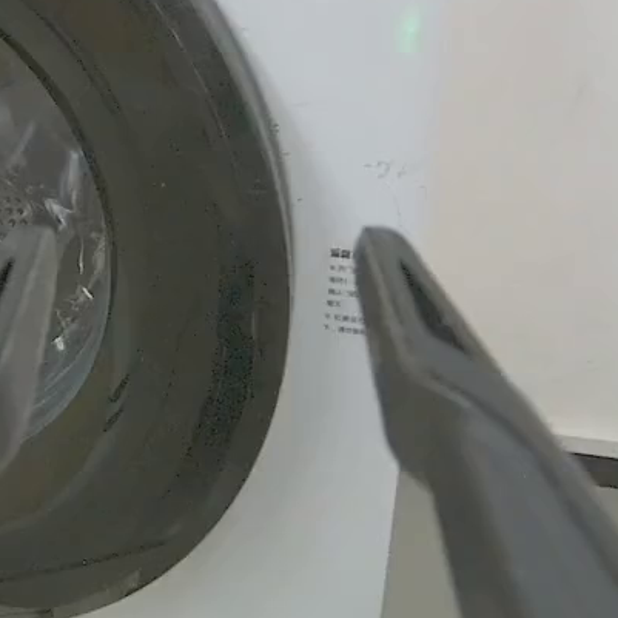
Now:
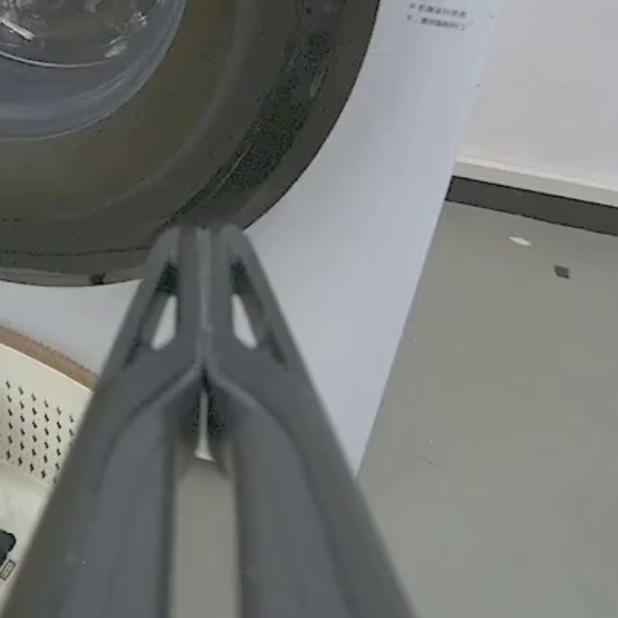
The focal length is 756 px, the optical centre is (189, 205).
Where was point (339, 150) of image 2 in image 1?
[279, 457]
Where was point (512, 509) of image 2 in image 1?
out of view
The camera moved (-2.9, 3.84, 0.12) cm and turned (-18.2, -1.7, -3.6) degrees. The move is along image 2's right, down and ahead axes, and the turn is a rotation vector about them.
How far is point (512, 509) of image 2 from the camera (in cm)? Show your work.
Match in image 1: out of view, so can't triangulate
Estimated depth ~ 66.7 cm
